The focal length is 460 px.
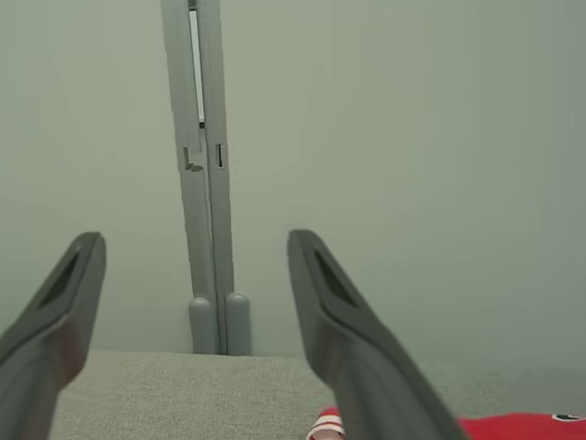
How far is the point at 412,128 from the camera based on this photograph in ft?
1.668

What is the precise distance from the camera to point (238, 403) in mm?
380

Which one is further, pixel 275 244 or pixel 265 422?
pixel 275 244

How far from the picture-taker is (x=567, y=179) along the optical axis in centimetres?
53.5

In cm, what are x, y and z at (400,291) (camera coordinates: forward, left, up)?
(59.0, -12.1, -8.2)

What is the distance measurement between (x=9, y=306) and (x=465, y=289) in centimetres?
58.9

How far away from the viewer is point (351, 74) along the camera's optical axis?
48.4cm

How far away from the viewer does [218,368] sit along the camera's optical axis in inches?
16.44

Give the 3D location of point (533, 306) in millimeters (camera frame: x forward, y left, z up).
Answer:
(599, -264, -96)

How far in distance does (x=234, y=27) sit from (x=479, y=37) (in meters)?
0.228

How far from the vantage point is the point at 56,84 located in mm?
472

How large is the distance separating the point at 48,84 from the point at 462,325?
557 millimetres

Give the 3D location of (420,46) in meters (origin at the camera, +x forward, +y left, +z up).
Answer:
(0.477, -0.118, 0.166)

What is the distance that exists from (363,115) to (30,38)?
365mm

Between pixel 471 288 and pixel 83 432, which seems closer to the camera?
pixel 83 432

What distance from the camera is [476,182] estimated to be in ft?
1.754

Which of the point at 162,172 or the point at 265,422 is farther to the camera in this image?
the point at 162,172

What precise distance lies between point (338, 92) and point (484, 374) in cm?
29.2

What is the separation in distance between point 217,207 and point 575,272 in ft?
1.284

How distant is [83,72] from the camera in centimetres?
46.8

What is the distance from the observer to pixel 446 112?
503mm
